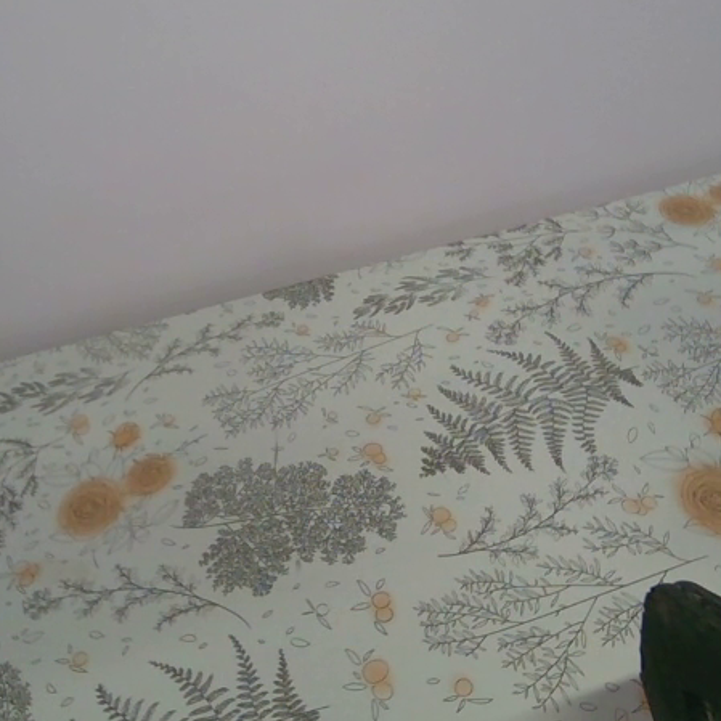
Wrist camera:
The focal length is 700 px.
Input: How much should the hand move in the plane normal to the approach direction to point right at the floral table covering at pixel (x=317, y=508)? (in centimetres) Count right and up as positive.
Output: 0.6, -17.2
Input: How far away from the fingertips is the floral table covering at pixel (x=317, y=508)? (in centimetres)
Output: 31.7
